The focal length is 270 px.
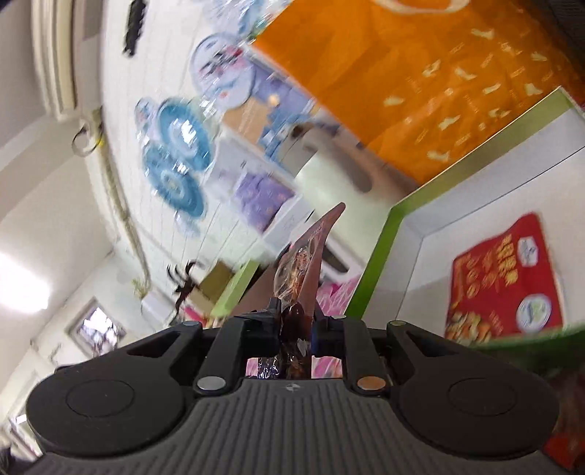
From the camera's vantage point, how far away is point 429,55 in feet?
0.700

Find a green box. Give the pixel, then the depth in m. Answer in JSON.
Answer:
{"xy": [399, 234], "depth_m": 0.332}

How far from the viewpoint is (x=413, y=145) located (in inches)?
11.07

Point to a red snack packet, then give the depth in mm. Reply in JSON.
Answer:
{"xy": [503, 278], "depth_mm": 165}

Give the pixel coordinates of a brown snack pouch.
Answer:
(305, 270)

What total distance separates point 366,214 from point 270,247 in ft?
1.279

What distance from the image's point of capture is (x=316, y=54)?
0.245 m

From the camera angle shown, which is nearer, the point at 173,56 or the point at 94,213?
the point at 173,56

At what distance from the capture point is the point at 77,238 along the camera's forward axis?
1658 mm

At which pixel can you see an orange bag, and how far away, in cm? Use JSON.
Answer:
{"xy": [421, 80], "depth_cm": 23.6}

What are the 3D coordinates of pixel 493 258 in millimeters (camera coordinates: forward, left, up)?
(187, -169, -18)

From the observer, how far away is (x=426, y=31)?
195 mm

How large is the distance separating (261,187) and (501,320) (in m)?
0.528

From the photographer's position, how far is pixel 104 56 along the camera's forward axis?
54.0cm

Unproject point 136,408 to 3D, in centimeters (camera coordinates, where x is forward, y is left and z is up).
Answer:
(4.3, 3.4, -3.7)

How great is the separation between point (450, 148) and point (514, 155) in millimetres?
80

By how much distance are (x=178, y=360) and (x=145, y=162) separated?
0.927 m

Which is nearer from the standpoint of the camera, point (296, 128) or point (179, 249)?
point (296, 128)

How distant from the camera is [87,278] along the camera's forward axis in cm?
215.1

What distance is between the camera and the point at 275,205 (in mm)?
613

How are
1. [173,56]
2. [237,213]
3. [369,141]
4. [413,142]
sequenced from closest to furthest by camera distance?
[413,142], [369,141], [173,56], [237,213]
